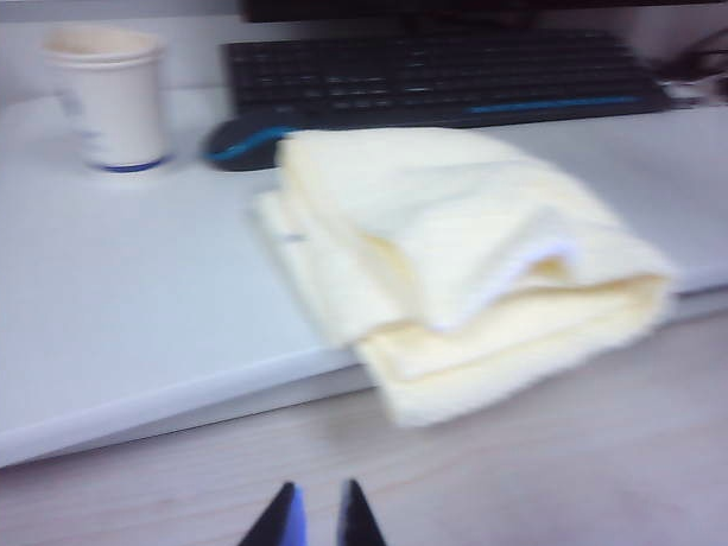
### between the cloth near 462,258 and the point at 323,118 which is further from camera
The point at 323,118

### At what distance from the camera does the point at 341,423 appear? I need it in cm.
28 centimetres

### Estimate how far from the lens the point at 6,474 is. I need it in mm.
254 millimetres

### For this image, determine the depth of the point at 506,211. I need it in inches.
11 inches

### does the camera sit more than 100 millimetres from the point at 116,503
Yes

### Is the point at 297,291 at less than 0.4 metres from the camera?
Yes

